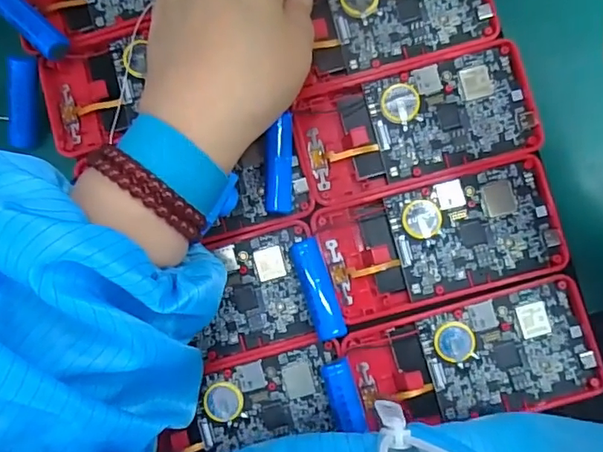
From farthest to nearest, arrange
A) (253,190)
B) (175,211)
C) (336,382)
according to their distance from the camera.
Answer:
(253,190) → (336,382) → (175,211)

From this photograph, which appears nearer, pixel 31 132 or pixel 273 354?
pixel 273 354

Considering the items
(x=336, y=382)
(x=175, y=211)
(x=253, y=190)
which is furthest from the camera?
(x=253, y=190)

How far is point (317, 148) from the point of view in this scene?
0.286 metres

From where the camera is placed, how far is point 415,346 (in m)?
0.273

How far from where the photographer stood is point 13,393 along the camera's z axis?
0.592 ft

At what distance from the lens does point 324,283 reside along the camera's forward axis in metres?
0.265

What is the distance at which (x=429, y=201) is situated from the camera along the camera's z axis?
0.275 metres

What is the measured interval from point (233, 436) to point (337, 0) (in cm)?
23.9

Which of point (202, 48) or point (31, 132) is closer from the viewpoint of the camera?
point (202, 48)

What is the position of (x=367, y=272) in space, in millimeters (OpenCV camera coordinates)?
(35, 25, 280)

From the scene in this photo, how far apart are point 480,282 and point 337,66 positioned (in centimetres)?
13.9

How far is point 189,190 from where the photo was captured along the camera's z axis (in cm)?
21.8

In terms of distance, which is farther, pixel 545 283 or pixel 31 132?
pixel 31 132

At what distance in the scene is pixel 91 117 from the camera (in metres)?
0.298

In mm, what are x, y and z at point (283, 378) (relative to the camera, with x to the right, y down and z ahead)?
(-9, 80, 276)

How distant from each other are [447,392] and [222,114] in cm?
17.7

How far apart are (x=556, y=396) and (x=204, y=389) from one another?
180 mm

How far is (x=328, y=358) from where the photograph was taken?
27.5 cm

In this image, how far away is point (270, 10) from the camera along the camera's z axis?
0.748ft

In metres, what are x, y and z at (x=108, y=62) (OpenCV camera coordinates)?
(-0.108, -0.092, 0.298)

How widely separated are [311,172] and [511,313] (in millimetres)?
126

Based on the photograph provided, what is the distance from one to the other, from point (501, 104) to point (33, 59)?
0.840 ft
